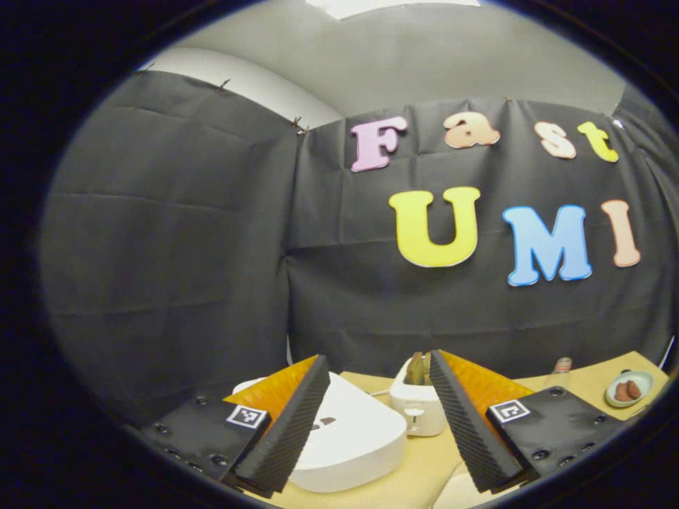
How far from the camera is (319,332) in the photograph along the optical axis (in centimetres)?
79.7

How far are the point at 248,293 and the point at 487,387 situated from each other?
73.7cm

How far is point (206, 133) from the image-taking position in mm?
584

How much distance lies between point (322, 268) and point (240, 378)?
54.5 cm

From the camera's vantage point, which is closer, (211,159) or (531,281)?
(531,281)

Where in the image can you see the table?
(414, 474)

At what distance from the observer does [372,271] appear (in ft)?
2.412

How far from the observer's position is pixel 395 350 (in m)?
0.655

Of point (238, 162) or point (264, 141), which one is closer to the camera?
point (238, 162)

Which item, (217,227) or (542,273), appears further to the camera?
(217,227)

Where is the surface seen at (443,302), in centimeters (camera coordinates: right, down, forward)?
(30.6, 16.3, 60.6)

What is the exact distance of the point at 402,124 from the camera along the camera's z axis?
0.769 m

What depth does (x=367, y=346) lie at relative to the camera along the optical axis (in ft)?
2.300

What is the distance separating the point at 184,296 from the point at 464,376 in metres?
0.670

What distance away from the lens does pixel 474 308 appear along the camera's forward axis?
0.556m

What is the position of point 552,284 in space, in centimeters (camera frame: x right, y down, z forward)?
(61.7, 10.1, 43.6)

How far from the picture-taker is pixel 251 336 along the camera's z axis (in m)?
0.675

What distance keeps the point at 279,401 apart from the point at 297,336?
82.5 centimetres
